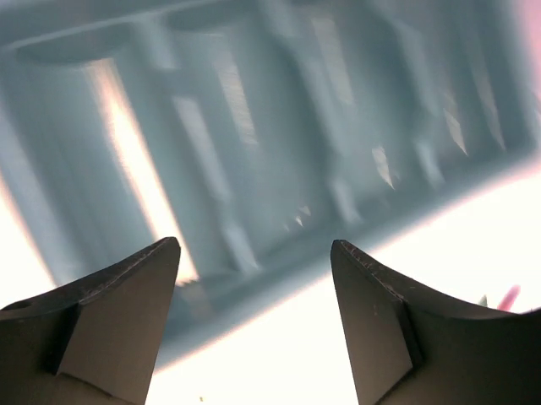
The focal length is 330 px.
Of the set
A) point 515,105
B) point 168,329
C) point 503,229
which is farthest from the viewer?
point 503,229

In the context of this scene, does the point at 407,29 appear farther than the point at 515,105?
No

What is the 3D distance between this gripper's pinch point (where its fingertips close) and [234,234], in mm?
156

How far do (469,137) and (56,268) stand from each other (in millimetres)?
462

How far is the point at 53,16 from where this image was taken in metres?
0.241

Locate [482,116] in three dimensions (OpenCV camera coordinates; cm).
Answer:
(26.5, -11.3, 40.2)

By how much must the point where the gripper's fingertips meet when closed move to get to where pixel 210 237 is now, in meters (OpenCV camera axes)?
(-0.051, 0.012, 0.176)

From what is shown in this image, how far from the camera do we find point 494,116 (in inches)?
15.52

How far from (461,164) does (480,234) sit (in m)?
0.149

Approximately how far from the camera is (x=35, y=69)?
0.274m

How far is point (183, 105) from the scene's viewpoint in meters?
0.266

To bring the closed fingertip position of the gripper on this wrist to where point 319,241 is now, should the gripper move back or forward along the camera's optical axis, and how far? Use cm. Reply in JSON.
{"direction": "forward", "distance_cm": 17.4}

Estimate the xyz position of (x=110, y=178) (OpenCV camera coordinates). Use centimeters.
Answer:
(-14.7, -2.7, 30.7)

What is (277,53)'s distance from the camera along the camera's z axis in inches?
12.44

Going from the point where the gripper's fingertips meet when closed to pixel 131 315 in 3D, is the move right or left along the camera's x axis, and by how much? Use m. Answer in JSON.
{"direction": "left", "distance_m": 0.036}

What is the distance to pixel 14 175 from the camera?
8.60 inches

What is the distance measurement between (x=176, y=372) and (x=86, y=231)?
0.180m

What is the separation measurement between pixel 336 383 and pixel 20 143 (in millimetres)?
409

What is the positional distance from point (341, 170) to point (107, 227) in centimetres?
22.7

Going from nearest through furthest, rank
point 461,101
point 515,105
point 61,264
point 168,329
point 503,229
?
point 61,264 → point 168,329 → point 515,105 → point 461,101 → point 503,229

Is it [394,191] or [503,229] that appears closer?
[394,191]

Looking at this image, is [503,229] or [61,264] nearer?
[61,264]

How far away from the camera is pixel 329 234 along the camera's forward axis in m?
0.330

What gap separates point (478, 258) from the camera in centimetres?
47.4

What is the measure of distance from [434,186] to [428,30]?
0.204 m

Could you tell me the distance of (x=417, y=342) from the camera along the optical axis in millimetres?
66

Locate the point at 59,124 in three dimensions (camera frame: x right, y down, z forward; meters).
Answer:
(-0.179, -0.072, 0.282)
